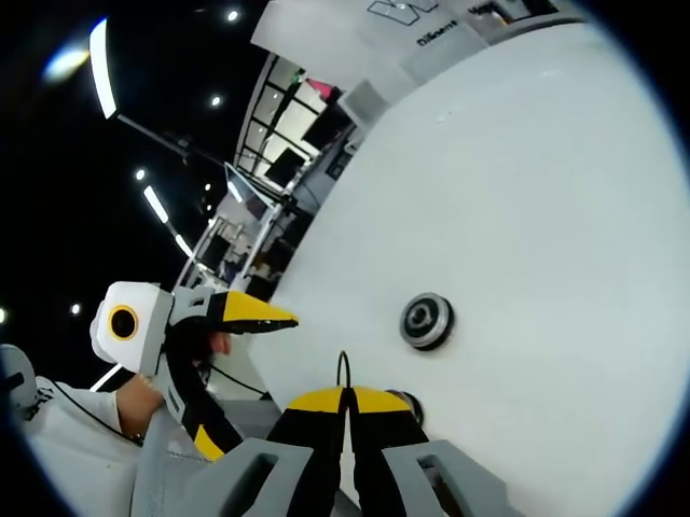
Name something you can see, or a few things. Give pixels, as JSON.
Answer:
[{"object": "thin rubber ring", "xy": [341, 367]}]

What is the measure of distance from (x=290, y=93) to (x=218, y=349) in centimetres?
382.6

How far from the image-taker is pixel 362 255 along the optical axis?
31.9cm

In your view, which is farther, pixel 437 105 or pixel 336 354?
pixel 437 105

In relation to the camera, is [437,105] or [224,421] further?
[437,105]

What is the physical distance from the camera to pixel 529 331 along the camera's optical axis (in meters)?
0.102

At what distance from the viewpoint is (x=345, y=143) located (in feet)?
6.599

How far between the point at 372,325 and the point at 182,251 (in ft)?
18.301

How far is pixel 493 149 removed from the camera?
200mm

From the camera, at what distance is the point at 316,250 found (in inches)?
19.87

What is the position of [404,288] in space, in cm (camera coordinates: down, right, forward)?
(1.2, 5.5, 21.7)

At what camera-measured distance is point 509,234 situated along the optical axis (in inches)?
5.72

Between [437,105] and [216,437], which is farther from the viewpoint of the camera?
[437,105]

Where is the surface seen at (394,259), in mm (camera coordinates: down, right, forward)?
(-19, 53, 256)

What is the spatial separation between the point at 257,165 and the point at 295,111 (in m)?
1.756

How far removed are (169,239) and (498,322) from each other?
516.8 cm

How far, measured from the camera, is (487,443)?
8.5 cm

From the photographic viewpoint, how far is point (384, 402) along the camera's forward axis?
8.1 cm
